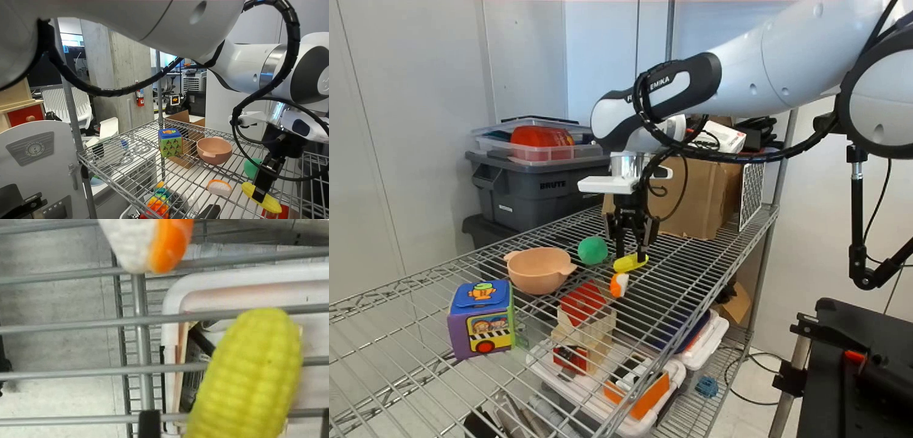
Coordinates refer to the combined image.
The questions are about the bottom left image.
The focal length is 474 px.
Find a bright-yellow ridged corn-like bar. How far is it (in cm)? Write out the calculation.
Pixel: (238, 413)
Endpoints: (196, 395), (282, 430)
Size in pixels = sqrt((282 - 196)^2 + (430 - 395)^2) = 93 px
Actual size ≈ 3.1 cm
Depth = focal length * actual size / size in pixels = 474 * 3.1 / 93 = 15.8 cm
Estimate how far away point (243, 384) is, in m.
0.152
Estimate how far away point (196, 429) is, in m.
0.160
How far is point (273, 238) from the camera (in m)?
0.732
